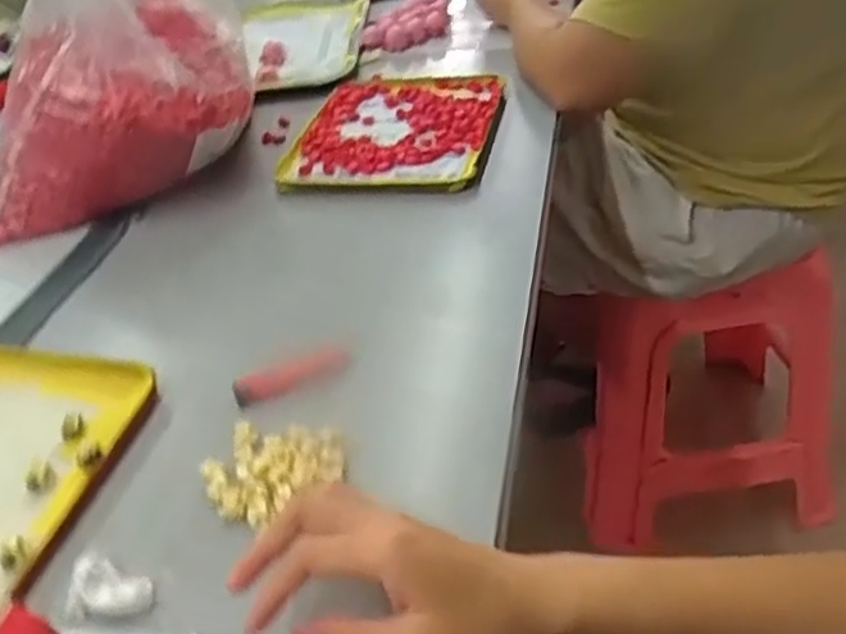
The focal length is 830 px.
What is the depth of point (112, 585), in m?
0.43
